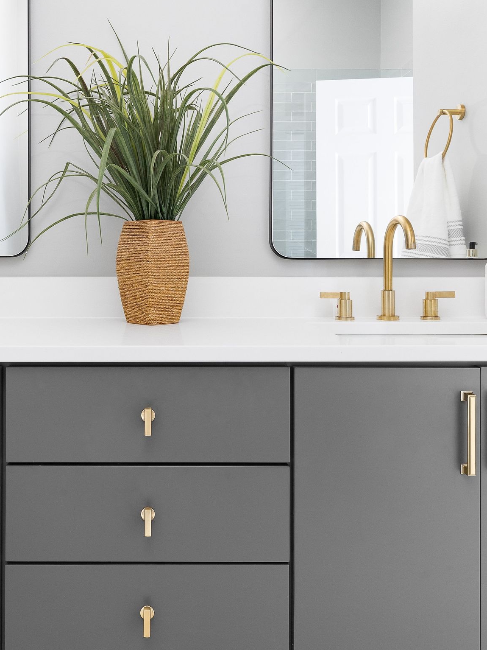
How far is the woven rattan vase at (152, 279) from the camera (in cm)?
150.6
